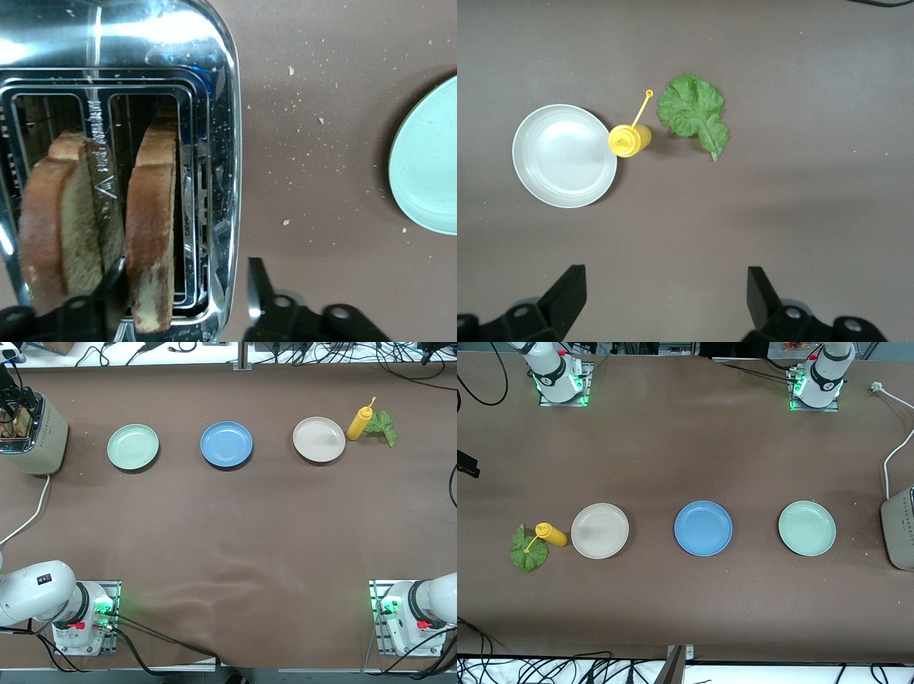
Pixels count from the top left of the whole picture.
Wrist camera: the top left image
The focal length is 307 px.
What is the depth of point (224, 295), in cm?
20.4
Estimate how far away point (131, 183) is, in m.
0.138
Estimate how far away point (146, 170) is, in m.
0.142
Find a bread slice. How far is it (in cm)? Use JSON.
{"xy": [149, 215], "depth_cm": 13.2}
